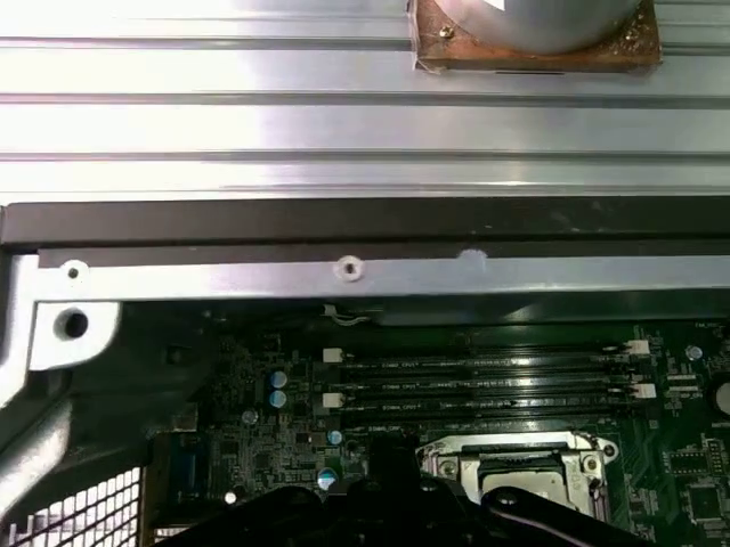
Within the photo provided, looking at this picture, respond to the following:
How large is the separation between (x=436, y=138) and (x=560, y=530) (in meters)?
0.228

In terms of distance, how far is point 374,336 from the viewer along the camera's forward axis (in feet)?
0.764

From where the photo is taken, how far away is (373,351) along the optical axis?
0.231 meters

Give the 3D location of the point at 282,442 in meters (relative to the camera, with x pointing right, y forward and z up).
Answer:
(-0.040, 0.221, -0.080)

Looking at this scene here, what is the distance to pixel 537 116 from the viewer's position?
283 mm

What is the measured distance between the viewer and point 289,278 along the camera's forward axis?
8.4 centimetres

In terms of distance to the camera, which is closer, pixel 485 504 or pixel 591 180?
pixel 485 504

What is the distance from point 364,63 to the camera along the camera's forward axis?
28.8cm

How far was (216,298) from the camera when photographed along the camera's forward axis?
8.3 cm

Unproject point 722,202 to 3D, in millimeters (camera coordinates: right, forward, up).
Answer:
(71, 89, 15)

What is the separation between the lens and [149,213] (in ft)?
0.275

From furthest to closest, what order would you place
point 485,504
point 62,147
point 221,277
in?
point 62,147 → point 485,504 → point 221,277

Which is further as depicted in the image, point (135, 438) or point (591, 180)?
point (591, 180)

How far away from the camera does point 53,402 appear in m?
0.090

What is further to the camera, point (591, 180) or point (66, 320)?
point (591, 180)

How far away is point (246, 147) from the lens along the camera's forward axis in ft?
0.870

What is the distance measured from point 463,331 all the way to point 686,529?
14.4 centimetres

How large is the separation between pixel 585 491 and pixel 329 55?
0.287 m

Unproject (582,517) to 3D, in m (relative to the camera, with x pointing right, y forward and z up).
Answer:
(0.048, 0.099, -0.053)

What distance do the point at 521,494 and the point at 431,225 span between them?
0.071 m

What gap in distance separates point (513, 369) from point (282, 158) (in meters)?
0.175

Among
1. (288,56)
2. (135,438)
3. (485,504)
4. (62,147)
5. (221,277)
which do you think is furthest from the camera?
(288,56)

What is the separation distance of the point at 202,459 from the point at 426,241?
0.184 m
